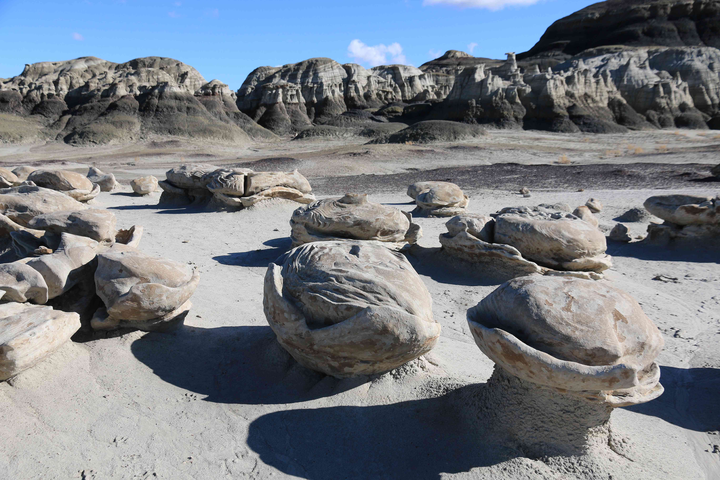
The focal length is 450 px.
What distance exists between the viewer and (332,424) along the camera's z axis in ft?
8.37

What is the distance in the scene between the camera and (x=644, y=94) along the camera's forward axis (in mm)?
33594

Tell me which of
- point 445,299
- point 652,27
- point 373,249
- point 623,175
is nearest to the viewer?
point 373,249

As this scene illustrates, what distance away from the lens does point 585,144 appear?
85.6ft

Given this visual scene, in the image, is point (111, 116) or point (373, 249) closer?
point (373, 249)

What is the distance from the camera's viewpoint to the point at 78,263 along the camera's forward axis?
10.6 ft

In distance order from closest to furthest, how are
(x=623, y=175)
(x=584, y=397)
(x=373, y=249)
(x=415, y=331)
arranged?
(x=584, y=397)
(x=415, y=331)
(x=373, y=249)
(x=623, y=175)

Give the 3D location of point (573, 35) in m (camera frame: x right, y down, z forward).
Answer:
(30.39, -29.10, 63.44)

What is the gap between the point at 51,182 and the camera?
327 inches

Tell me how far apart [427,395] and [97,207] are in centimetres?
856

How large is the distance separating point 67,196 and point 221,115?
128ft

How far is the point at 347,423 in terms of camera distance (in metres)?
2.56

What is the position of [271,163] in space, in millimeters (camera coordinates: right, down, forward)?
(-3799, -3283, 19188)

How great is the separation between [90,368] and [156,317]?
20.5 inches

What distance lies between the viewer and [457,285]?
524 cm

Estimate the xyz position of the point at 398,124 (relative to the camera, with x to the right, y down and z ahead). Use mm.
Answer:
(3493, -10538, 40719)

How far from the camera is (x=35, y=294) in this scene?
9.81ft

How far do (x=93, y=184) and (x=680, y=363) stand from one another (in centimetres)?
1047

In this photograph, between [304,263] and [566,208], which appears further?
[566,208]

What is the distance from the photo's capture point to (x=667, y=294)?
5.07 metres

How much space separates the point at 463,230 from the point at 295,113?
45.2 m

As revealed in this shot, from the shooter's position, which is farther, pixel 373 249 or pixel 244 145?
pixel 244 145

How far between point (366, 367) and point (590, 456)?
1264 millimetres
